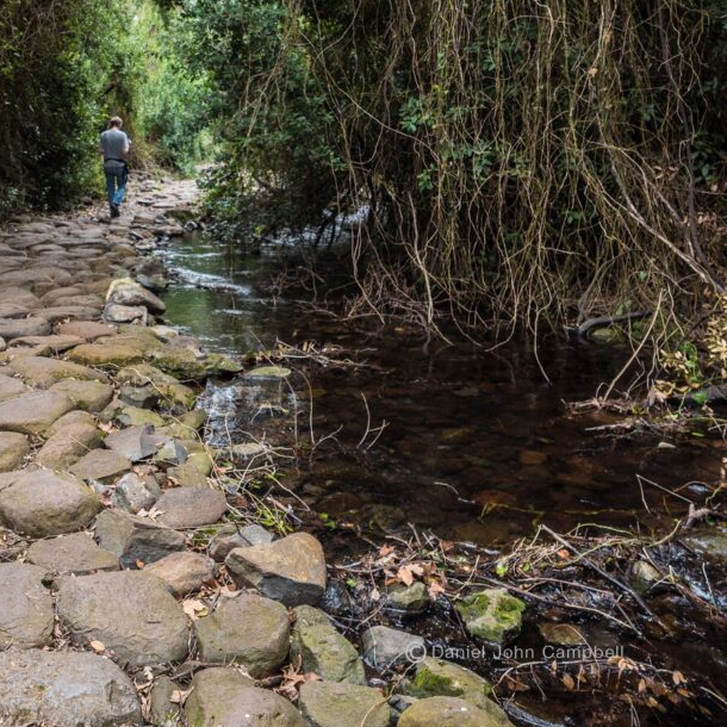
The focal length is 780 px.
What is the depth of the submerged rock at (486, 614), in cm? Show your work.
Edge pixels: (454, 608), (525, 608)
Real size ≈ 23.2 cm
Size in the image = 525 − 454 = 71 px
Depth = focal length × real size ÷ size in the image = 780 × 23.2 ÷ 71 = 254.9 cm
